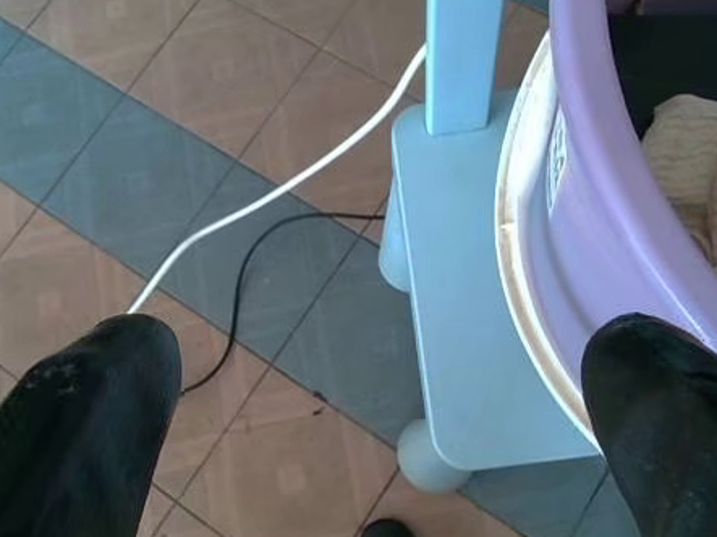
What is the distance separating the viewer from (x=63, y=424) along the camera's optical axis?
6.4 centimetres

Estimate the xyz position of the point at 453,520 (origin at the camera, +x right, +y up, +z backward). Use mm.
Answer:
(108, -288, -731)

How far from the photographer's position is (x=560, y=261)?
0.814 feet

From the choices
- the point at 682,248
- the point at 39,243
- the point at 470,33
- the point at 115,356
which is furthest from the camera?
the point at 39,243

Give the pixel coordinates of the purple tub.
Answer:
[585, 233]

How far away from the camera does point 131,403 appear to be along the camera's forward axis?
0.266 ft

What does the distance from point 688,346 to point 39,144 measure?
976 millimetres

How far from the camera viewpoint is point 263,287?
0.833m

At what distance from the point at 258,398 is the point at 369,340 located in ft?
0.506

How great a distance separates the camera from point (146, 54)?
3.072ft

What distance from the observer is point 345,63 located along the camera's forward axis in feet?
2.999

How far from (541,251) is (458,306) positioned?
232 millimetres

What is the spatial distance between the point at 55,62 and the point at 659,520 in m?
1.035

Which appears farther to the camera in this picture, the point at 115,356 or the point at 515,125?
the point at 515,125

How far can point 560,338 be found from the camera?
264 millimetres

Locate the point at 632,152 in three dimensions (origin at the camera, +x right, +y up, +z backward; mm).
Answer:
(70, 29, -170)

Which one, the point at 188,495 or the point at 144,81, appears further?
the point at 144,81

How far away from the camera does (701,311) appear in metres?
0.155
